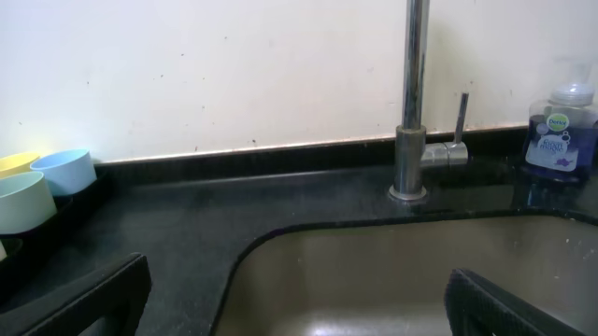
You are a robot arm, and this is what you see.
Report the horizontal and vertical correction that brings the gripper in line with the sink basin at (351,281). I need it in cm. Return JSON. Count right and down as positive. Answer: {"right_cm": 7.0, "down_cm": 25.8}
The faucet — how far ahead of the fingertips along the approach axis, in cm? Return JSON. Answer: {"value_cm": 28.4}
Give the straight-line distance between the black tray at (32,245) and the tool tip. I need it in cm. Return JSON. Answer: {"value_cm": 41.9}
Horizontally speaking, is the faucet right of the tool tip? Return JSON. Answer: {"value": true}
